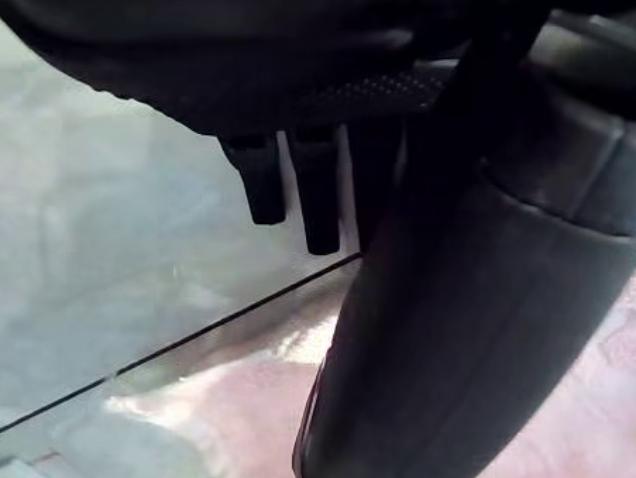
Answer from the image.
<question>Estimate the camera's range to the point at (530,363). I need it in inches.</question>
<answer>2.4</answer>
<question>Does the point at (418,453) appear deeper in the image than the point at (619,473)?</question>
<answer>Nope.</answer>
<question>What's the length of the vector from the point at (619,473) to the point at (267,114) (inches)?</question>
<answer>6.7</answer>
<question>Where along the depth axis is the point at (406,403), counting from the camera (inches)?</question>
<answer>2.8</answer>
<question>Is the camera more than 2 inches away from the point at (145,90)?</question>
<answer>Yep.</answer>
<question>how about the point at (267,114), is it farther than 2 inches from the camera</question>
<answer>Yep.</answer>
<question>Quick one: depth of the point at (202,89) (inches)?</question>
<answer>2.9</answer>
